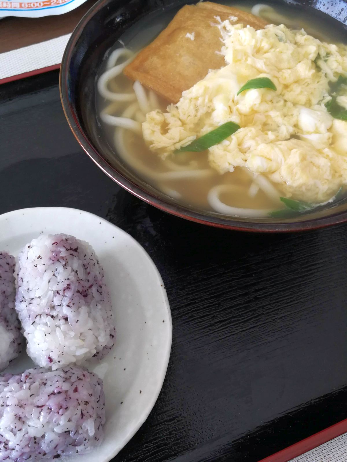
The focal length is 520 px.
Question: Find the true width of the rice ball @ 63,301.
Answer: 0.050 m

Question: Where along the depth axis is the rice ball @ 63,301, counting from the camera?
Answer: 0.276 m

